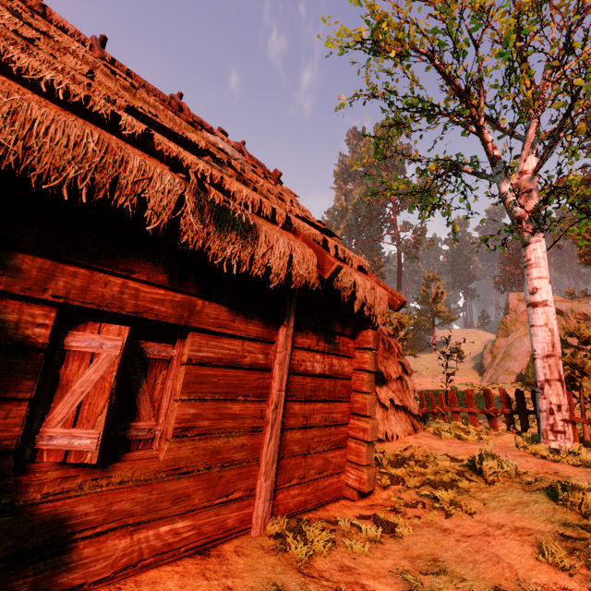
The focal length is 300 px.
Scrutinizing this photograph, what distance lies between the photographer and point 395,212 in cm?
7225

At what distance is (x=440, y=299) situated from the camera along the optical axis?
182ft

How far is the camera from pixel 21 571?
213 cm

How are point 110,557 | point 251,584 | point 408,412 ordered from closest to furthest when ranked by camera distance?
point 110,557
point 251,584
point 408,412

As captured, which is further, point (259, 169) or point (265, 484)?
point (259, 169)

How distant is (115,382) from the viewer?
102 inches

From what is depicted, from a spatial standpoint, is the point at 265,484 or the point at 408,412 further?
the point at 408,412

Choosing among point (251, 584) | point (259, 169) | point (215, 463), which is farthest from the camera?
point (259, 169)

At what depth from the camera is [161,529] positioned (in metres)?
2.81

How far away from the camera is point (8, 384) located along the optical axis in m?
2.15

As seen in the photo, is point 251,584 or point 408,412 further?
point 408,412

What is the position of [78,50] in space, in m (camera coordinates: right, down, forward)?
(-3.17, -3.59, 4.32)

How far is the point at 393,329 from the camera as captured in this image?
3738 cm

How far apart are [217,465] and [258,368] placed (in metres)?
1.14

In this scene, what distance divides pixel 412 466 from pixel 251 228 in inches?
203

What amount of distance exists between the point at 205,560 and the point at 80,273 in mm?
3012

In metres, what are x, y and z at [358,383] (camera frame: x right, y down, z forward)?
(1.09, 1.52, 5.09)

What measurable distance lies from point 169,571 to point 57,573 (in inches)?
36.5

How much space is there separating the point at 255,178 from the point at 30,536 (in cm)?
551

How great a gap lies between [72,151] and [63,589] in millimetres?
3359

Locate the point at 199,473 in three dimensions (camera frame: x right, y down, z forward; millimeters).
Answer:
(-1009, 1878, 3121)

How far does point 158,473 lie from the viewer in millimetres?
2828

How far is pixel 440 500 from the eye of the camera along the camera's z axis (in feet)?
14.0
